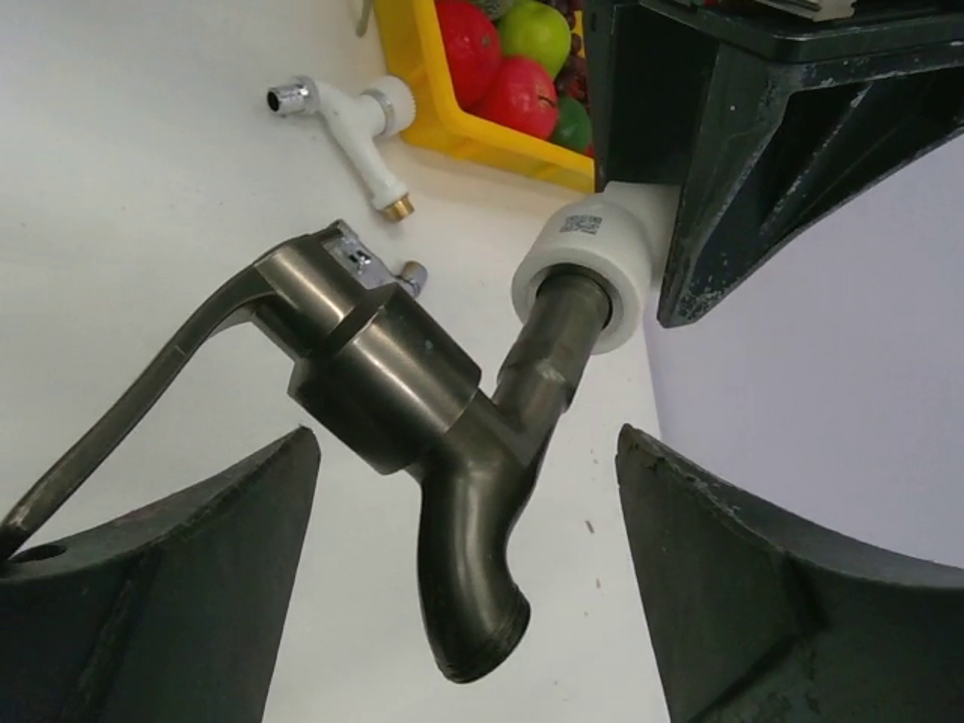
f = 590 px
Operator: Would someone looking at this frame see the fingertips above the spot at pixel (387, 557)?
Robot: yes
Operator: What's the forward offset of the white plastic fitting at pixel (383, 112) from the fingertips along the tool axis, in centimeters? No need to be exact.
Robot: 32
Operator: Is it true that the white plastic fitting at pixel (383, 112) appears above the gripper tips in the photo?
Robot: yes
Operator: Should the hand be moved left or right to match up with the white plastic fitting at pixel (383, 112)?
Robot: left
